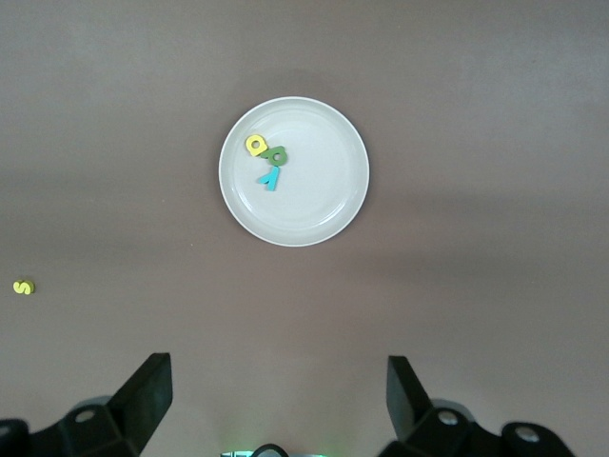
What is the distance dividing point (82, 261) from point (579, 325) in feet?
2.56

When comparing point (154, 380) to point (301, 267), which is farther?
point (301, 267)

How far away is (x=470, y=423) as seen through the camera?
0.337 feet

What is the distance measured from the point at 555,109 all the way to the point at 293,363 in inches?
20.97

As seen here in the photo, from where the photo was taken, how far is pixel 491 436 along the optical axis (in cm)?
10.4

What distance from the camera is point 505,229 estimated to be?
535mm

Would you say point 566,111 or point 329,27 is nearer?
point 329,27

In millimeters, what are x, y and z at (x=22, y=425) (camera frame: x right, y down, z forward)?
(-89, 61, 115)

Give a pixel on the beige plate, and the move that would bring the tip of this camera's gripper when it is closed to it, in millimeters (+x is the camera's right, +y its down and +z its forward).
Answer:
(314,210), offset (21, -87, 355)

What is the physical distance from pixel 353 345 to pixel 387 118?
35.2 cm

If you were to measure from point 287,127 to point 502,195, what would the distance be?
0.32 meters

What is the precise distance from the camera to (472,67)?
1.543 ft

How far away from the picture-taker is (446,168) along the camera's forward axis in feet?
1.67

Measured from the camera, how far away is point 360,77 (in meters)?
0.47

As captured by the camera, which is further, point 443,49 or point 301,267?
point 301,267

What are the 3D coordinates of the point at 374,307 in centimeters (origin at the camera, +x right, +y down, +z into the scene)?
(10.5, 12.0, 57.2)

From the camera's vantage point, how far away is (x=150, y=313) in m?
0.58

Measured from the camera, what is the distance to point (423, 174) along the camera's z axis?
0.51 m
